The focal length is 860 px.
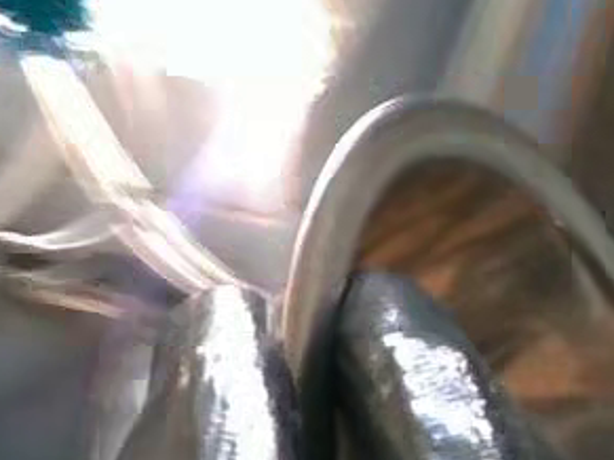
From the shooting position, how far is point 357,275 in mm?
92

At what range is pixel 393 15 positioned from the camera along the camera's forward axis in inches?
14.60

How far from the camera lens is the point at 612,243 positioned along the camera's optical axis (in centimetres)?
16.5

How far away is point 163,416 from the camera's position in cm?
6.7

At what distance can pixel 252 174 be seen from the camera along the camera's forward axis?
48.8 centimetres

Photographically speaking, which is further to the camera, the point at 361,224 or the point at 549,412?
the point at 549,412

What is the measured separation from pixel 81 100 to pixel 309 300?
0.41m

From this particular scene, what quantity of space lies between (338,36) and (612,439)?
0.840 ft

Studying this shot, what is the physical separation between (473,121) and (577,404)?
0.07 m

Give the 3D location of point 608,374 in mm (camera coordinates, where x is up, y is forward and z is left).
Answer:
(-28, 169, -56)

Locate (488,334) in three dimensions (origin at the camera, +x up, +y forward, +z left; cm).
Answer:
(-1.9, 16.1, -3.2)

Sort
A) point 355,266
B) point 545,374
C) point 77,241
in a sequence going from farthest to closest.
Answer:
point 77,241, point 545,374, point 355,266

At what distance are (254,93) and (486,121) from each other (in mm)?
358

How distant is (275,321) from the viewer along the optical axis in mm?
85

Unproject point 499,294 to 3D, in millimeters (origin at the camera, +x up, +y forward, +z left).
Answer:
(-12, 159, -34)

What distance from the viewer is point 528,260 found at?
0.16m

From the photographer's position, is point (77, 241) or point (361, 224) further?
point (77, 241)

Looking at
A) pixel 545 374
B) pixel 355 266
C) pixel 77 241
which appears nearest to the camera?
pixel 355 266

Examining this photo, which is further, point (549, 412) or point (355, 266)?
point (549, 412)

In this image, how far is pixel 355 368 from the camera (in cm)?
7.7

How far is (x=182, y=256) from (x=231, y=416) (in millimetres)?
374

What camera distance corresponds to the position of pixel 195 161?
481 mm
